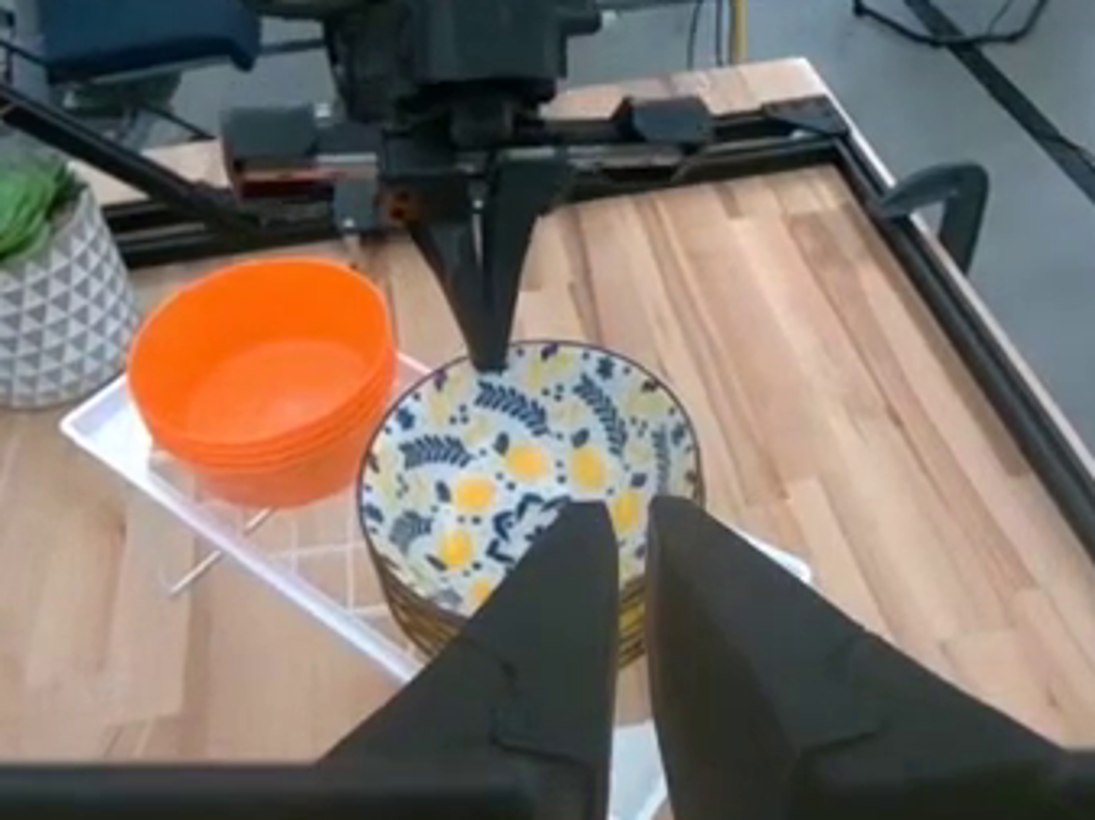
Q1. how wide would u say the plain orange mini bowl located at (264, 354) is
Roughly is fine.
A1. 113 millimeters

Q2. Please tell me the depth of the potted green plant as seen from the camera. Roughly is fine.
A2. 674 millimeters

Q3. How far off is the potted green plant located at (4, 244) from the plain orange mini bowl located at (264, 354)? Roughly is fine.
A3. 261 millimeters

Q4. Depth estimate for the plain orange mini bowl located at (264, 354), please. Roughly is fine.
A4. 528 millimeters

